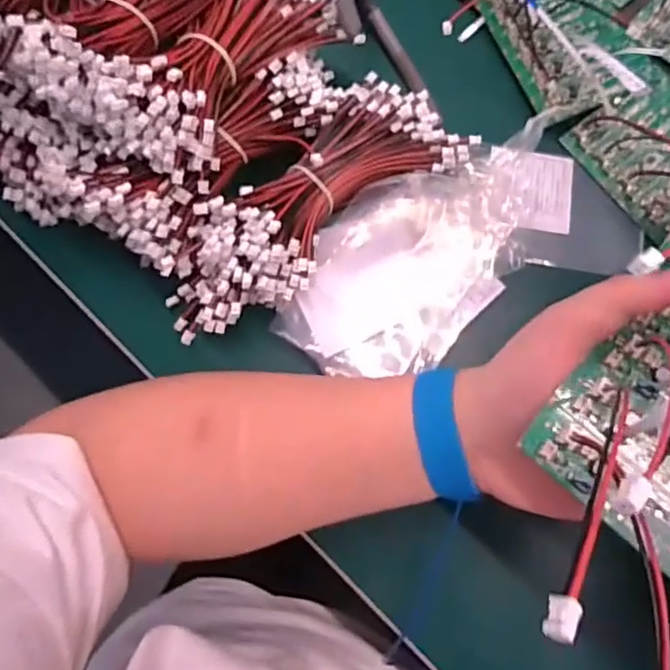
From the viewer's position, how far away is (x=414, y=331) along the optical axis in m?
0.34

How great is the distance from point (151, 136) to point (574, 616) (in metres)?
0.28

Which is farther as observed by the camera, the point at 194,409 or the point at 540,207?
the point at 540,207

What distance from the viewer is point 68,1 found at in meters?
0.34

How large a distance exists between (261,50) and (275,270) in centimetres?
13.4

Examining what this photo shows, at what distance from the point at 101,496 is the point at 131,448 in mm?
23

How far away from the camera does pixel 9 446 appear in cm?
29.6

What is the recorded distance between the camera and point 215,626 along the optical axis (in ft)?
1.34

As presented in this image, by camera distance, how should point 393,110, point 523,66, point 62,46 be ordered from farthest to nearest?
point 523,66 → point 393,110 → point 62,46

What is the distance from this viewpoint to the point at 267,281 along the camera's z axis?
1.083 feet

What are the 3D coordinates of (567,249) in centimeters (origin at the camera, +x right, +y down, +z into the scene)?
(14.9, -5.6, 36.6)

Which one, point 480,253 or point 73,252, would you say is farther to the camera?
point 73,252

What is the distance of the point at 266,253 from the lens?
319mm

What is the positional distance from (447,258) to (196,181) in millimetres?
154

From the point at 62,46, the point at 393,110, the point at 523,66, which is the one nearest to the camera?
the point at 62,46

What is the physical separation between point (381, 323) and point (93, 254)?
191 mm

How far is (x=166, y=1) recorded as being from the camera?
327 millimetres

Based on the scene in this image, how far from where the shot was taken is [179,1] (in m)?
0.33

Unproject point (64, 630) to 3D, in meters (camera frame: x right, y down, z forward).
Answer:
(-0.100, 0.107, 0.255)

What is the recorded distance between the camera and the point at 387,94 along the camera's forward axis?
0.34 metres

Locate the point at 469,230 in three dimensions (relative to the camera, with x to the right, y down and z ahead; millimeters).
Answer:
(83, -66, 352)

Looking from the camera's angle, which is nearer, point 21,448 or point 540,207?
point 21,448

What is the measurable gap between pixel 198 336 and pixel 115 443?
0.08 meters
